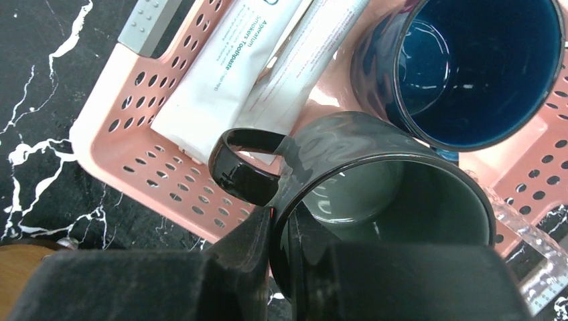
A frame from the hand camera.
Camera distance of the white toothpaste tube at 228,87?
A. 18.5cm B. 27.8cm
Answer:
A.
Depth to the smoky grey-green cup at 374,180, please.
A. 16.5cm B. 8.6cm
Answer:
A.
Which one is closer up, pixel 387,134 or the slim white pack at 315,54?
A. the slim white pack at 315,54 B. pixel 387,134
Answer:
B.
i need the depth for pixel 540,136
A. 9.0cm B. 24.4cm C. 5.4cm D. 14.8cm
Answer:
B.
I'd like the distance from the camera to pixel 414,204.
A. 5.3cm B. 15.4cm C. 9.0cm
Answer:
B.
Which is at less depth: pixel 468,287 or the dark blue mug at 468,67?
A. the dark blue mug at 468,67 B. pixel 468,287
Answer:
B.
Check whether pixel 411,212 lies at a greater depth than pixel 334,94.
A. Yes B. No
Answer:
B.
